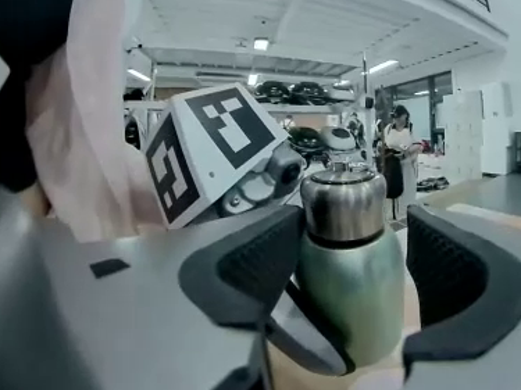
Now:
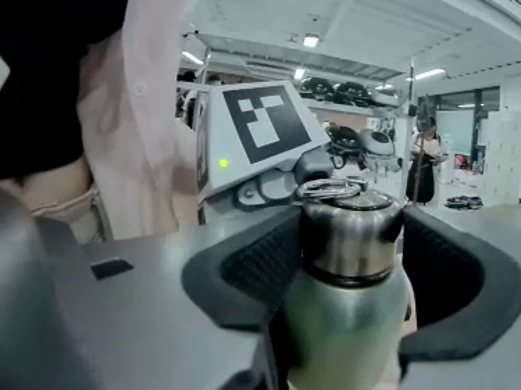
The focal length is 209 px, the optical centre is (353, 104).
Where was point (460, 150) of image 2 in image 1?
[421, 136]
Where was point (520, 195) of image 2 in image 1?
[482, 169]
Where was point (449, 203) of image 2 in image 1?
[417, 187]
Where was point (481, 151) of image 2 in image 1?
[440, 134]
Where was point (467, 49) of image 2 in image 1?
[417, 38]
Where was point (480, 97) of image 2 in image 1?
[433, 83]
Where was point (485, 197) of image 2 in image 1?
[450, 176]
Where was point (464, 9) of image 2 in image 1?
[410, 0]
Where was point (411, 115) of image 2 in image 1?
[369, 108]
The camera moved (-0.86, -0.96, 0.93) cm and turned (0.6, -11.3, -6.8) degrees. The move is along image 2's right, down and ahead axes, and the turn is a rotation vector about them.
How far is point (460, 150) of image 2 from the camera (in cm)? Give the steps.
In image 1: (421, 136)
Lens distortion: too large to triangulate
Depth ≈ 501.3 cm
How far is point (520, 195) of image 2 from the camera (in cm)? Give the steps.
In image 1: (482, 169)
Lens distortion: too large to triangulate
Depth ≈ 291.2 cm
